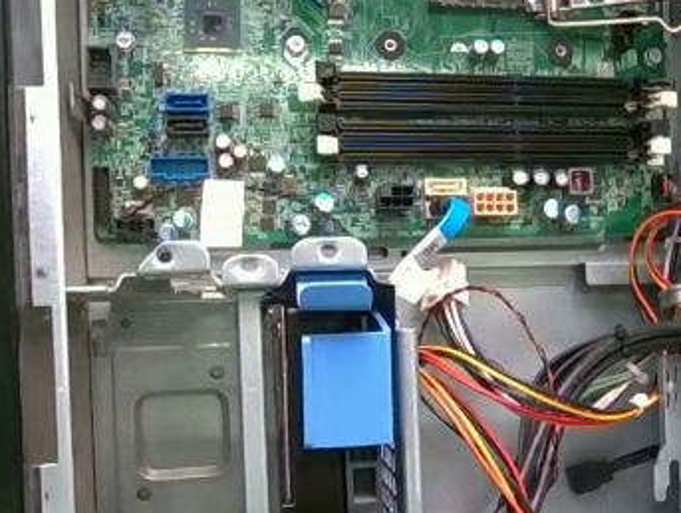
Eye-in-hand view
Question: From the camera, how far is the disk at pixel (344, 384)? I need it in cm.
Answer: I'd estimate 17.9 centimetres.

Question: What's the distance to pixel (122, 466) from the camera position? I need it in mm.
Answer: Pixel (122, 466) sits about 320 millimetres away.

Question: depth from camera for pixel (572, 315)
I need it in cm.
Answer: The depth is 34.3 centimetres.

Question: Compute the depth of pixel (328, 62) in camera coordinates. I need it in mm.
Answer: The depth is 307 millimetres.

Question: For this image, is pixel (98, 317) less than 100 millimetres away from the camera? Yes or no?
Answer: No

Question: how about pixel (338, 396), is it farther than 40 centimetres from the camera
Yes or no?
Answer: No

